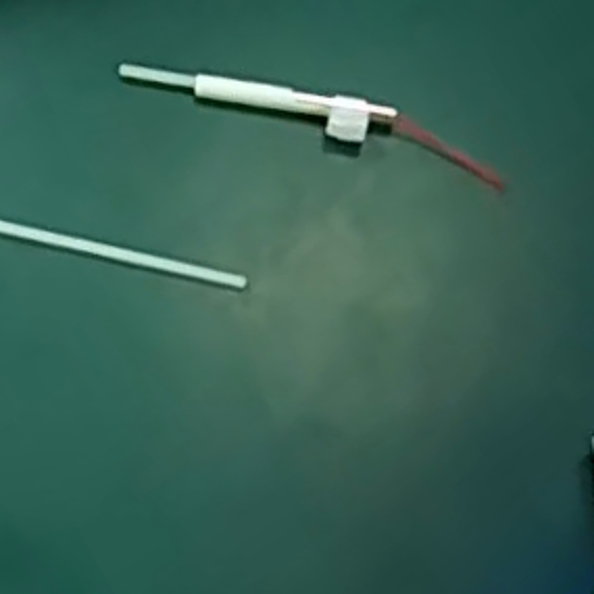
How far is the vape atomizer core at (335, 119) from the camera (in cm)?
26.5
